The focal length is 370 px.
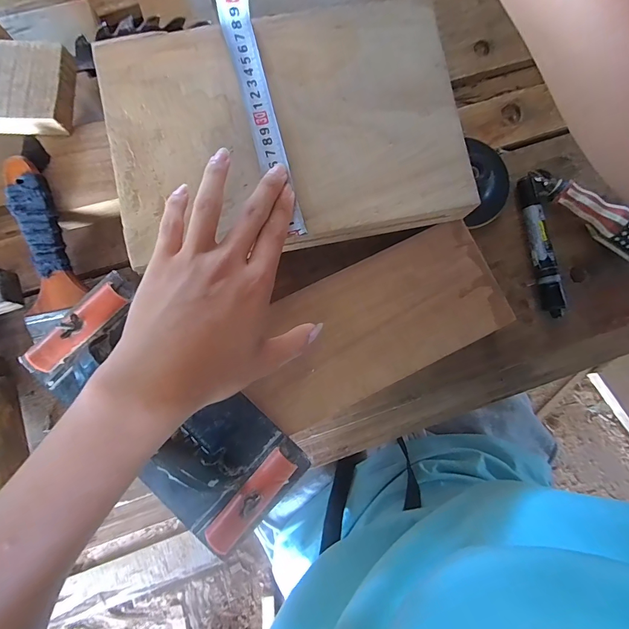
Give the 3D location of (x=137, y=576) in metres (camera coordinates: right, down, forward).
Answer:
(-0.549, 0.815, 1.136)

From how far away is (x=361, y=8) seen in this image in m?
0.307

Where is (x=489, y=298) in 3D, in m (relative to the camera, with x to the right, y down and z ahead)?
(0.151, -0.014, 0.315)

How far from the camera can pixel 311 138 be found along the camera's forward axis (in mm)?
290

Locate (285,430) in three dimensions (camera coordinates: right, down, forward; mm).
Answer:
(-23, 95, 298)

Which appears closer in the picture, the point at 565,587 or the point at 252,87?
the point at 565,587

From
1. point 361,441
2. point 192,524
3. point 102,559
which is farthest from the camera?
point 102,559

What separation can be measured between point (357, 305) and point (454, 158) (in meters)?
0.142

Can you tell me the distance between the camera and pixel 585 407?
4.083 feet

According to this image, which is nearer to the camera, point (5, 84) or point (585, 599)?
point (585, 599)

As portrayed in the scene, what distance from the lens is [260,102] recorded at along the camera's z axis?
0.946 feet

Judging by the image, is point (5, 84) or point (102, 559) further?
point (102, 559)

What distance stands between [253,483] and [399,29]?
1.252 feet

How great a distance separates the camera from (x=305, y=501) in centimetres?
45.6

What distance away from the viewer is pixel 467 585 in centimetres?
24.1

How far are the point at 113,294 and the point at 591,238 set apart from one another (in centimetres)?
43.4

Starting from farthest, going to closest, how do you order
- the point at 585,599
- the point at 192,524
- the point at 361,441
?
the point at 361,441
the point at 192,524
the point at 585,599

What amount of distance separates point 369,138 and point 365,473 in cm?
37.0

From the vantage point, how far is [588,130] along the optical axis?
0.210 m

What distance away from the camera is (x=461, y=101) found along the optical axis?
399 millimetres

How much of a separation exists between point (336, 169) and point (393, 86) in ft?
0.274

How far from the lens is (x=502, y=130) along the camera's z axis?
37.2 centimetres

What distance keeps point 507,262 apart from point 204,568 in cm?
127.6
